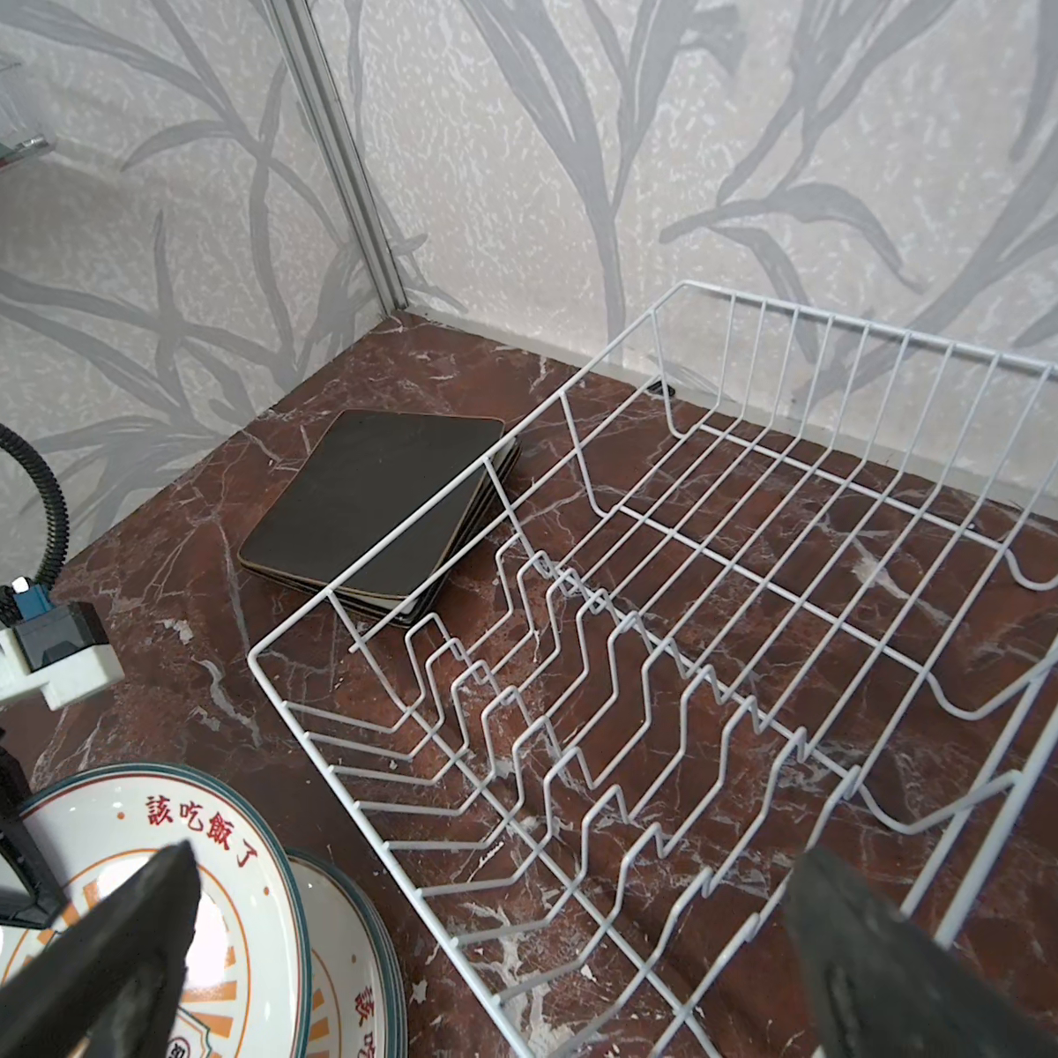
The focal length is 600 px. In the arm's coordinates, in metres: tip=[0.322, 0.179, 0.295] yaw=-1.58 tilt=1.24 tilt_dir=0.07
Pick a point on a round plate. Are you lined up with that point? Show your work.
Round plate: pixel (115, 813)
Spot straight below the gripper: (614, 1053)
Offset right in the image ≈ -0.237 m
Offset up in the image ≈ 0.090 m
Image right, in the arm's axes = (cos(yaw), sin(yaw)) = (cos(-1.58), sin(-1.58)) = (-0.009, -1.000)
Image up, in the arm's axes = (-sin(yaw), cos(yaw)) = (1.000, -0.009)
Move = offset right * image right + offset up * image up = -0.237 * (-0.009, -1.000) + 0.090 * (1.000, -0.009) = (0.092, 0.236) m
Target = tip + move = (0.322, 0.179) + (0.092, 0.236) = (0.414, 0.415) m
Length of the move = sqrt(0.092^2 + 0.236^2) = 0.253 m
Lined up (within 0.02 m)? 0.253 >= 0.02, so no
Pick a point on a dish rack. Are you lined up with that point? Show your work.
Dish rack: pixel (709, 674)
Spot straight below the gripper: (614, 1053)
Offset right in the image ≈ 0.090 m
Offset up in the image ≈ 0.176 m
Image right, in the arm's axes = (cos(yaw), sin(yaw)) = (cos(-1.58), sin(-1.58)) = (-0.009, -1.000)
Image up, in the arm's axes = (-sin(yaw), cos(yaw)) = (1.000, -0.009)
Move = offset right * image right + offset up * image up = 0.090 * (-0.009, -1.000) + 0.176 * (1.000, -0.009) = (0.175, -0.092) m
Target = tip + move = (0.322, 0.179) + (0.175, -0.092) = (0.497, 0.087) m
Length of the move = sqrt(0.175^2 + (-0.092)^2) = 0.198 m
Lined up (within 0.02 m)? 0.198 >= 0.02, so no
